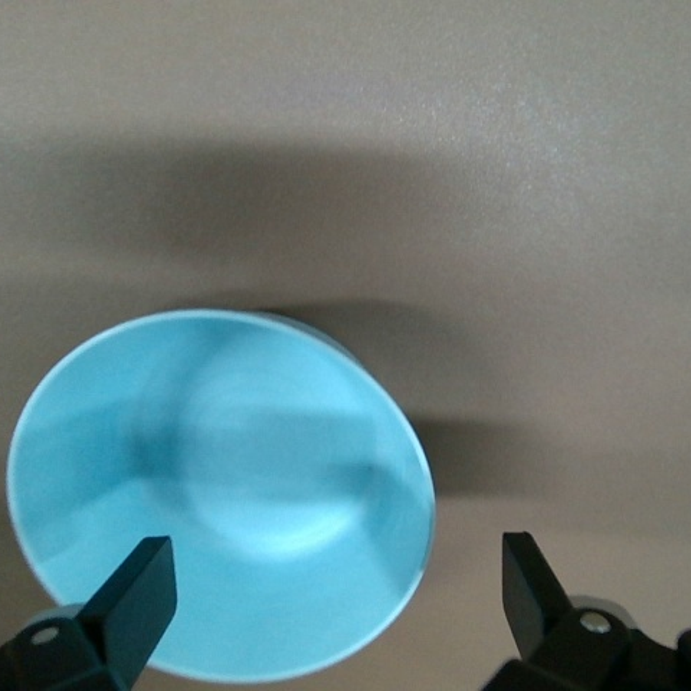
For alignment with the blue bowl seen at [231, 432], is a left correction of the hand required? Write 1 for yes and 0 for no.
1

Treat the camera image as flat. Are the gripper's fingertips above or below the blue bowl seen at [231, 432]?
below

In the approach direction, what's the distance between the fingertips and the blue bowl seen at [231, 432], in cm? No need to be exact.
4 centimeters

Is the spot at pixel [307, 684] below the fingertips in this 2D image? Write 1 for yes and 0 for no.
1

